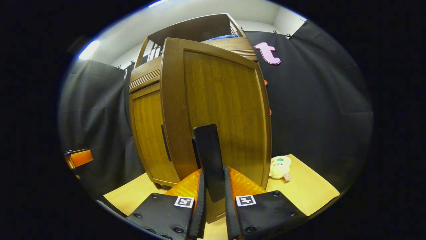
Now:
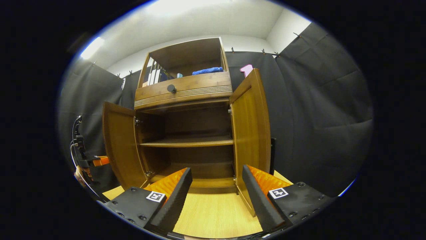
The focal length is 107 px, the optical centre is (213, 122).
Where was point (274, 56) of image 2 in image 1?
[287, 37]
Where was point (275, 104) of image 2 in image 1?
[299, 86]
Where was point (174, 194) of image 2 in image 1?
on the gripper
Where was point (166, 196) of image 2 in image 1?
on the gripper
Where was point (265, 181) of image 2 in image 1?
on the gripper
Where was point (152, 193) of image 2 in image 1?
on the gripper
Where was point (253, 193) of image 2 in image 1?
on the gripper
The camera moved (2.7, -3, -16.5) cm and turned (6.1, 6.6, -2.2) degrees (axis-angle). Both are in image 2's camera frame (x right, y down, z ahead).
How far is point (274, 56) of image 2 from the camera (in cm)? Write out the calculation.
Same point in image 1: (287, 37)
Lens distortion: too large to triangulate
Depth by eye ≈ 88.6 cm
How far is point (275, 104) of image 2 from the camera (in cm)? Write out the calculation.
Same point in image 1: (299, 86)
Lens distortion: too large to triangulate
Depth by eye ≈ 81.2 cm
